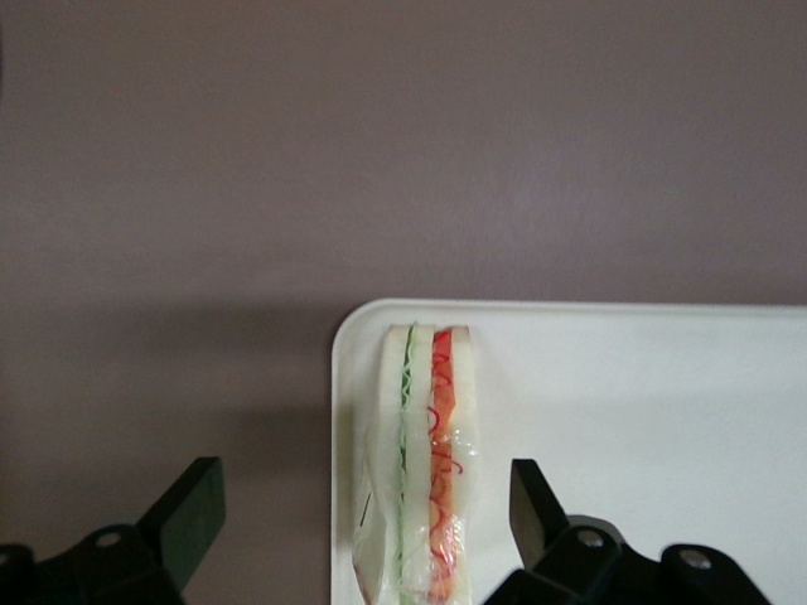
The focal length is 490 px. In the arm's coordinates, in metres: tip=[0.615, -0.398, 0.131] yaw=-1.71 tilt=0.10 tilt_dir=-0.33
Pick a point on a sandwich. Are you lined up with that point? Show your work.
Sandwich: at (421, 454)
Spot straight below the gripper: (379, 397)
Gap right in the image ≈ 0.020 m
Gap up in the image ≈ -0.021 m
Image right, in the arm's axes = (cos(yaw), sin(yaw)) = (cos(-1.71), sin(-1.71)) = (-0.139, -0.990)
Image up, in the arm's axes = (-sin(yaw), cos(yaw)) = (0.990, -0.139)
Move = gap right × image right + gap up × image up = 0.020 × (-0.139, -0.990) + (-0.021) × (0.990, -0.139) = (-0.024, -0.017) m
New position = tip + move = (0.615, -0.398) + (-0.024, -0.017) = (0.591, -0.415) m
Length of the move = √((-0.024)² + (-0.017)²) = 0.029 m
Lined up (within 0.02 m)? 0.029 ≥ 0.02, so no
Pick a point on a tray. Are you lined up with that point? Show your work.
Tray: at (656, 380)
Spot straight below the gripper: (379, 397)
Gap right in the image ≈ 0.168 m
Gap up in the image ≈ -0.003 m
Image right, in the arm's axes = (cos(yaw), sin(yaw)) = (cos(-1.71), sin(-1.71)) = (-0.139, -0.990)
Image up, in the arm's axes = (-sin(yaw), cos(yaw)) = (0.990, -0.139)
Move = gap right × image right + gap up × image up = 0.168 × (-0.139, -0.990) + (-0.003) × (0.990, -0.139) = (-0.026, -0.166) m
New position = tip + move = (0.615, -0.398) + (-0.026, -0.166) = (0.589, -0.564) m
Length of the move = √((-0.026)² + (-0.166)²) = 0.168 m
Lined up (within 0.02 m)? 0.168 ≥ 0.02, so no
